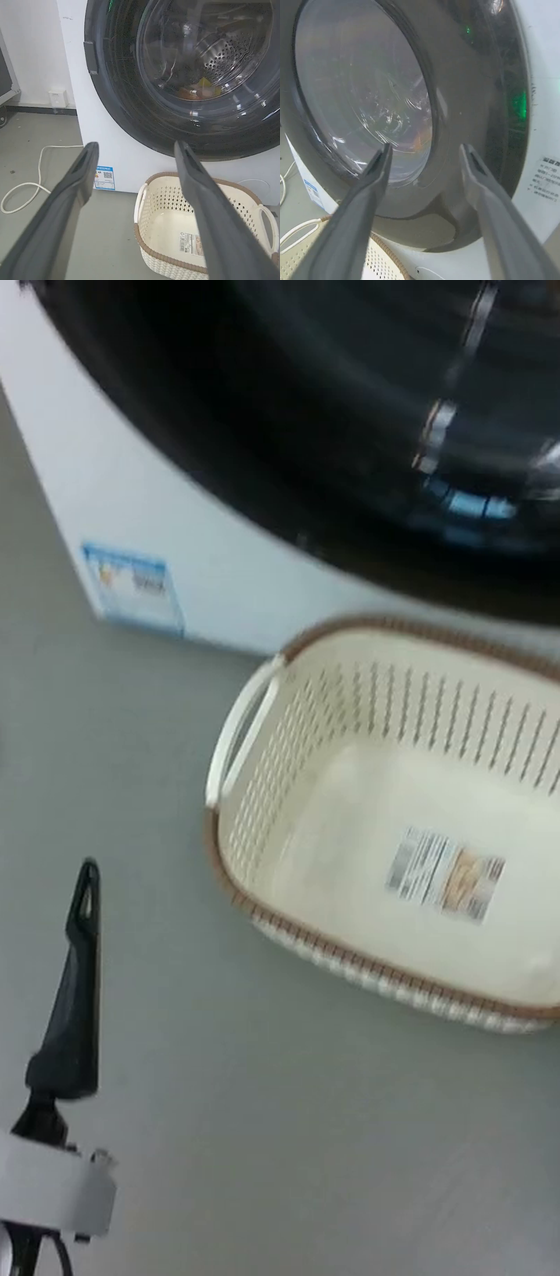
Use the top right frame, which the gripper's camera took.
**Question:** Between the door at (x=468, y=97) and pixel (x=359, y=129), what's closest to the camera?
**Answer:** door at (x=468, y=97)

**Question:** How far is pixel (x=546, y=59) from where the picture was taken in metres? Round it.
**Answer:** 0.15

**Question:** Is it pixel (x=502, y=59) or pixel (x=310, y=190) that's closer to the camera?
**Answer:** pixel (x=502, y=59)

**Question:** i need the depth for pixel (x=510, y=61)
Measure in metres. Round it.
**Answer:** 0.13

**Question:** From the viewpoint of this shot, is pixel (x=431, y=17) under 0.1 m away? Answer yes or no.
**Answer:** no

